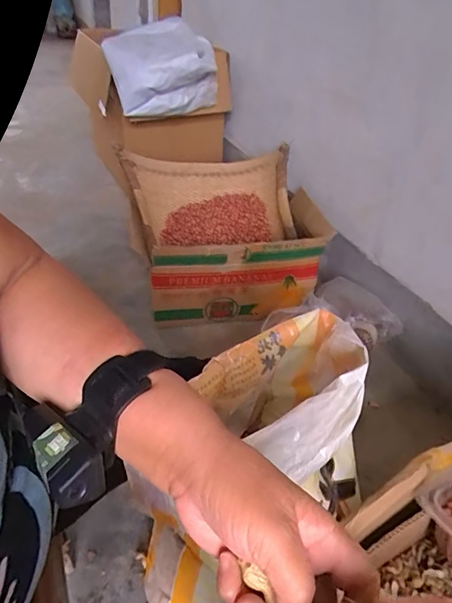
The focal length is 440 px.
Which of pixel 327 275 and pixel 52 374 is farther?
pixel 327 275

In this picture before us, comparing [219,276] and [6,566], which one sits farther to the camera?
[219,276]

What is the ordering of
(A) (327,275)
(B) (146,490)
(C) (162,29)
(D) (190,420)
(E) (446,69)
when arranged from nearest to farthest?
1. (D) (190,420)
2. (B) (146,490)
3. (E) (446,69)
4. (A) (327,275)
5. (C) (162,29)

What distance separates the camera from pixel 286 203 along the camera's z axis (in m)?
1.287

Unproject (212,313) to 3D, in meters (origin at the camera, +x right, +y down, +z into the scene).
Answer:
(-0.037, 0.034, 1.198)

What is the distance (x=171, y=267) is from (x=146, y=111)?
2.368ft

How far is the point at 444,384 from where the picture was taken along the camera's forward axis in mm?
988

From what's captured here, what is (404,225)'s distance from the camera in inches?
41.02

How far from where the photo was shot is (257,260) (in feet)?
3.577

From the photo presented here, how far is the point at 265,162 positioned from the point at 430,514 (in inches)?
42.85

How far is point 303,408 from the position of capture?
45.4cm

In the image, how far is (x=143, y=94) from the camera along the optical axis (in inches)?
57.04

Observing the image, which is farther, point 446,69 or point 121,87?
point 121,87

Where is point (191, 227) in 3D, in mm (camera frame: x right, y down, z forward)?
(-99, -212, 1262)

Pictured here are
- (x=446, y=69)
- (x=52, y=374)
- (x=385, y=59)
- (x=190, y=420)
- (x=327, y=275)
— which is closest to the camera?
(x=190, y=420)

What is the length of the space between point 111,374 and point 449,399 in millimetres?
910

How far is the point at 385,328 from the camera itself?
3.659 ft

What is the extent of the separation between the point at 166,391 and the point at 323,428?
0.241 meters

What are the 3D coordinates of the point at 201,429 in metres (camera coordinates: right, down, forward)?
(-0.015, 0.078, 0.268)

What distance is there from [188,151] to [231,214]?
66.7 cm

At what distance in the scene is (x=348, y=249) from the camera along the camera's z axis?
123.1 centimetres

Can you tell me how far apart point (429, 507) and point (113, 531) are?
51.4 cm

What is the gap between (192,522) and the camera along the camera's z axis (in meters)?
0.267
